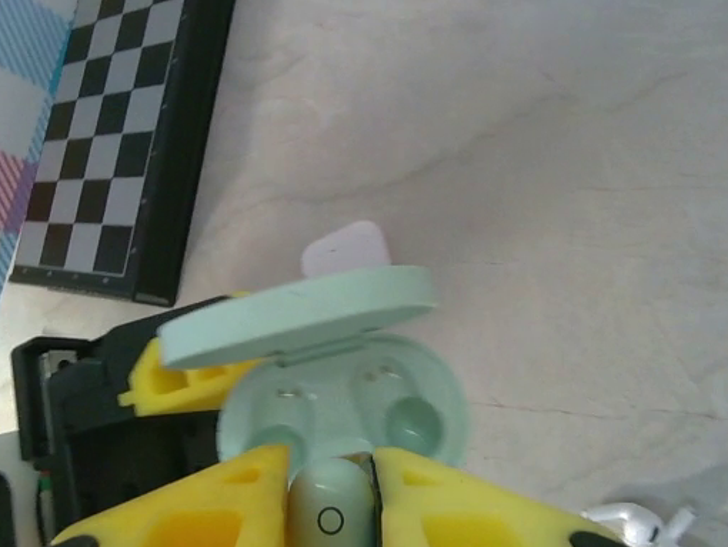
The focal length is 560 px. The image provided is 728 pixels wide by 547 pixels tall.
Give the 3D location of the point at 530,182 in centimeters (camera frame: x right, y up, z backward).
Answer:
(9.6, 5.3, -33.1)

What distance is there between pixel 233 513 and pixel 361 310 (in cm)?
4.2

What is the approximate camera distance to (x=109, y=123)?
0.468m

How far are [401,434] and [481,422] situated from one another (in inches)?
7.86

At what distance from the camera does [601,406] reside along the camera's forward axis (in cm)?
29.2

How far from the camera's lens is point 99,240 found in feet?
1.454

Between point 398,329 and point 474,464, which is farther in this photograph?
point 398,329

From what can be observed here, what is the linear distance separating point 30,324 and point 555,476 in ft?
1.623

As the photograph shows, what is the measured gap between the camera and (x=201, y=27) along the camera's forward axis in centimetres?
45.4

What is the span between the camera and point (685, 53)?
305mm

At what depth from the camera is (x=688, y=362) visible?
0.278m

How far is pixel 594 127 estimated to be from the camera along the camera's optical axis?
0.320 meters

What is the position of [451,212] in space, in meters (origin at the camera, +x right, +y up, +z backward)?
(0.054, 0.038, -0.349)

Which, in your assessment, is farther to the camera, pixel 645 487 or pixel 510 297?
pixel 510 297

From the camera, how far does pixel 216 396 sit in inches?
5.63

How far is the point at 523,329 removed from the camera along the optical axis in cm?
31.7

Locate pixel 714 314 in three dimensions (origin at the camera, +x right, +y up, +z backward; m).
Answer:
(0.166, -0.020, -0.277)

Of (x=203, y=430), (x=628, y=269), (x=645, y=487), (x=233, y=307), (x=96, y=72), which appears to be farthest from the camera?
(x=96, y=72)

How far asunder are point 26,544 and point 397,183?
289 millimetres

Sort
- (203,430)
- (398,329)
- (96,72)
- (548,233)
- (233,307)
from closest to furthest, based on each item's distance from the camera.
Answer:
(233,307) < (203,430) < (548,233) < (398,329) < (96,72)

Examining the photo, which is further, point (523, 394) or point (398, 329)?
point (398, 329)

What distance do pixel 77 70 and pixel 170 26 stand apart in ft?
0.404

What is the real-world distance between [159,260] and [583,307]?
0.997 ft
